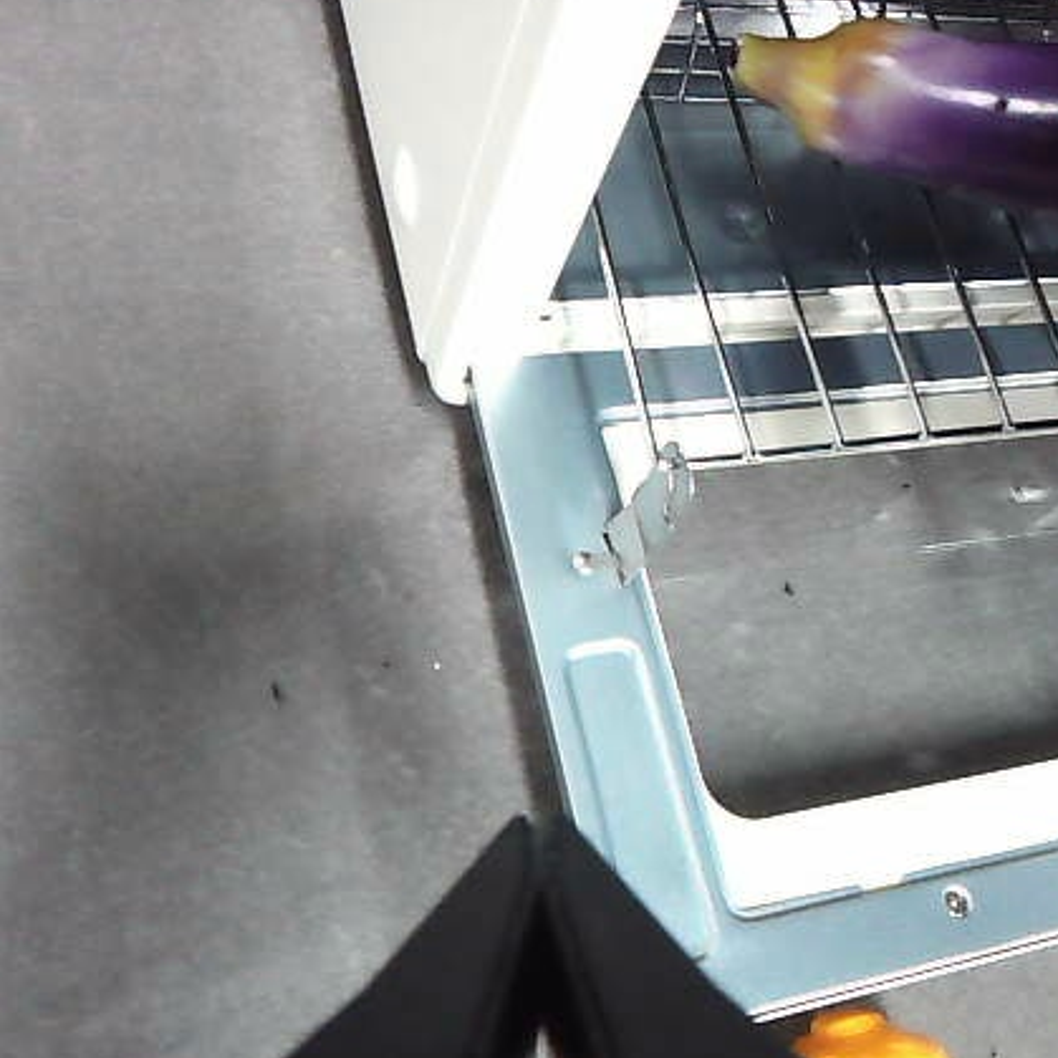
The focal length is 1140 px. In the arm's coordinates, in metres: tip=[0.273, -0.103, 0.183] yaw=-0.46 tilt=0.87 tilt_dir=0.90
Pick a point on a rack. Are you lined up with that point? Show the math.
Rack: at (826, 316)
Going straight down, the gripper lands at: (383, 1025)
Error right in the image ≈ 0.107 m
Error up in the image ≈ 0.181 m
Image right, in the arm's axes = (cos(yaw), sin(yaw)) = (cos(-0.46), sin(-0.46)) = (0.896, -0.444)
Image up, in the arm's axes = (-sin(yaw), cos(yaw)) = (0.444, 0.896)
Move = error right * image right + error up * image up = 0.107 * (0.896, -0.444) + 0.181 * (0.444, 0.896) = (0.176, 0.115) m
Goal = tip + move = (0.273, -0.103) + (0.176, 0.115) = (0.449, 0.012) m
Length of the move = sqrt(0.176^2 + 0.115^2) = 0.210 m
Lined up (within 0.02 m)? 0.210 >= 0.02, so no
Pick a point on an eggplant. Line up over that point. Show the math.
Eggplant: at (1028, 114)
Going straight down, the gripper lands at: (383, 1025)
Error right in the image ≈ 0.116 m
Error up in the image ≈ 0.174 m
Image right, in the arm's axes = (cos(yaw), sin(yaw)) = (cos(-0.46), sin(-0.46)) = (0.896, -0.444)
Image up, in the arm's axes = (-sin(yaw), cos(yaw)) = (0.444, 0.896)
Move = error right * image right + error up * image up = 0.116 * (0.896, -0.444) + 0.174 * (0.444, 0.896) = (0.181, 0.104) m
Goal = tip + move = (0.273, -0.103) + (0.181, 0.104) = (0.454, 0.001) m
Length of the move = sqrt(0.181^2 + 0.104^2) = 0.209 m
Lined up to begin with (within 0.02 m)? 0.209 >= 0.02, so no
